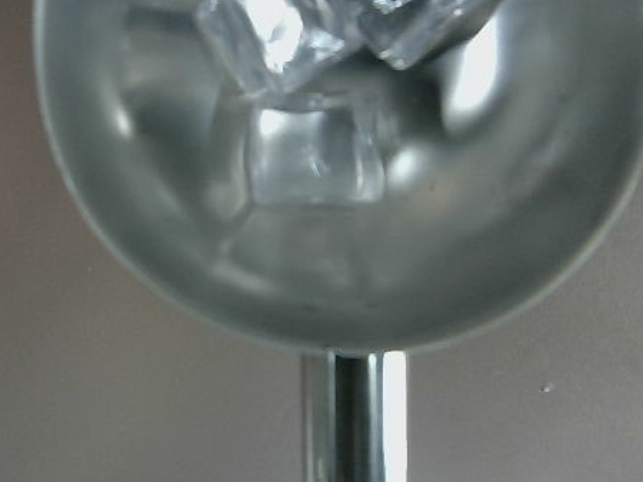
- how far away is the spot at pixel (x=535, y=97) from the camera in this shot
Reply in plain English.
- The estimated depth of the spot at pixel (x=535, y=97) from the camera is 19.4 centimeters.
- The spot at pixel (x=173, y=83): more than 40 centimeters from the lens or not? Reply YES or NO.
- NO
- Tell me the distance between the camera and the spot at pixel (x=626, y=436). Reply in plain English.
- The camera is separated from the spot at pixel (x=626, y=436) by 42.1 centimeters.
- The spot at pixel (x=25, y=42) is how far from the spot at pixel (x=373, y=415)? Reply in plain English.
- The 3D distance between the spot at pixel (x=373, y=415) and the spot at pixel (x=25, y=42) comes to 21.9 centimeters.
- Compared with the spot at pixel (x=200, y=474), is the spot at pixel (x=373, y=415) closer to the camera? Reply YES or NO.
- YES
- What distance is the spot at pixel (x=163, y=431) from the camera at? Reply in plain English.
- The spot at pixel (x=163, y=431) has a depth from the camera of 38.2 centimeters.
